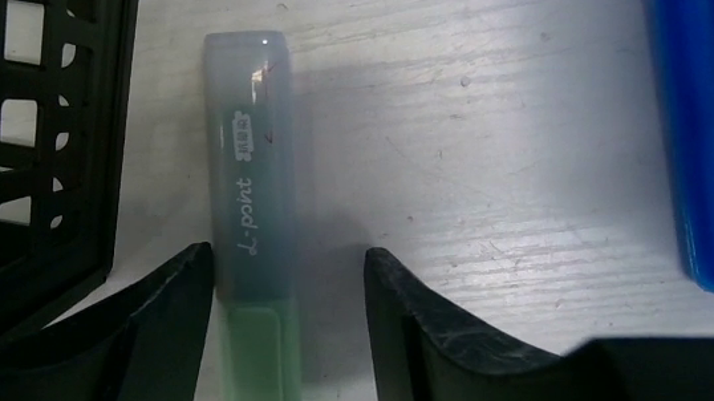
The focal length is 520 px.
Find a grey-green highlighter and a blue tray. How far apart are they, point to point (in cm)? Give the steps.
Grey-green highlighter: at (250, 207), depth ≈ 13.9 cm
Blue tray: at (701, 75), depth ≈ 12.5 cm
Difference in the image plane ≈ 11.6 cm
Depth difference = 13.9 − 12.5 = 1.4 cm
Total distance = √(difference in the image plane² + depth difference²) = √(11.6² + 1.4²) = 11.7 cm
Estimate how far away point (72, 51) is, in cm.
12.4
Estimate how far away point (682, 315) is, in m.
0.151
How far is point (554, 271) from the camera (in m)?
0.151
